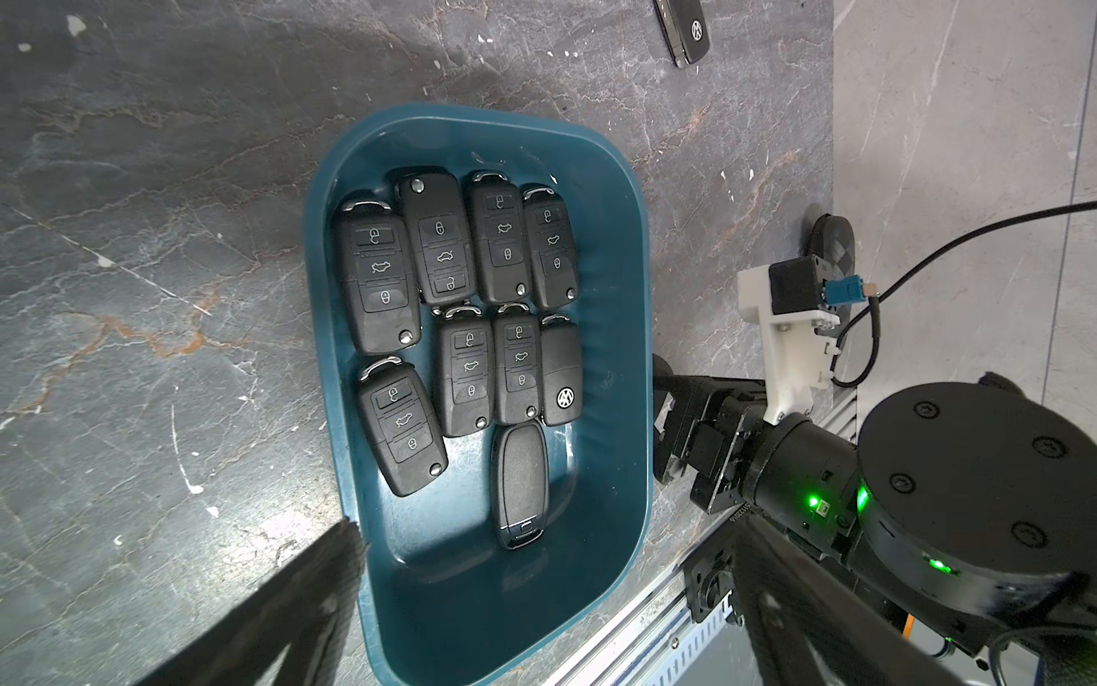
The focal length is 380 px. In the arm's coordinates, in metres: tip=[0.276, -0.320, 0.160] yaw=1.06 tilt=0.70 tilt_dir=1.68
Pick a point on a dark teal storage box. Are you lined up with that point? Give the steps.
Dark teal storage box: at (463, 606)
Where the gripper would land if it went straight down: (409, 416)
Gap right in the picture ≈ 0.025 m
Gap up in the picture ≈ -0.108 m
Picture right, in the arm's axes = (cos(yaw), sin(yaw)) = (cos(1.06), sin(1.06)) = (0.489, 0.872)
Picture up, in the arm's axes = (-sin(yaw), cos(yaw)) = (-0.872, 0.489)
Move = gap right × picture right + gap up × picture up = 0.025 × (0.489, 0.872) + (-0.108) × (-0.872, 0.489) = (0.106, -0.031) m
Target = tip + move = (0.276, -0.320) + (0.106, -0.031) = (0.382, -0.351) m
Length of the move = √(0.106² + (-0.031)²) = 0.110 m
Lined up (within 0.02 m)? 0.110 ≥ 0.02, so no
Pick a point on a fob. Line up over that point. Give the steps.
Fob: at (394, 403)
Where the gripper would land if it went straight down: (409, 416)
Gap right in the picture ≈ -0.008 m
Gap up in the picture ≈ 0.007 m
Picture right, in the arm's axes = (cos(yaw), sin(yaw)) = (cos(1.06), sin(1.06)) = (0.489, 0.872)
Picture up, in the arm's axes = (-sin(yaw), cos(yaw)) = (-0.872, 0.489)
Move = gap right × picture right + gap up × picture up = -0.008 × (0.489, 0.872) + 0.007 × (-0.872, 0.489) = (-0.010, -0.004) m
Target = tip + move = (0.276, -0.320) + (-0.010, -0.004) = (0.266, -0.324) m
Length of the move = √((-0.010)² + (-0.004)²) = 0.011 m
Lined up to begin with (within 0.02 m)? 0.011 < 0.02, so yes
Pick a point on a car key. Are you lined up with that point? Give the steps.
Car key: at (466, 361)
Where the gripper would land if it went straight down: (409, 416)
Gap right in the picture ≈ 0.030 m
Gap up in the picture ≈ 0.025 m
Picture right, in the arm's axes = (cos(yaw), sin(yaw)) = (cos(1.06), sin(1.06)) = (0.489, 0.872)
Picture up, in the arm's axes = (-sin(yaw), cos(yaw)) = (-0.872, 0.489)
Move = gap right × picture right + gap up × picture up = 0.030 × (0.489, 0.872) + 0.025 × (-0.872, 0.489) = (-0.007, 0.038) m
Target = tip + move = (0.276, -0.320) + (-0.007, 0.038) = (0.269, -0.282) m
Length of the move = √((-0.007)² + 0.038²) = 0.039 m
Lined up (within 0.02 m)? 0.039 ≥ 0.02, so no
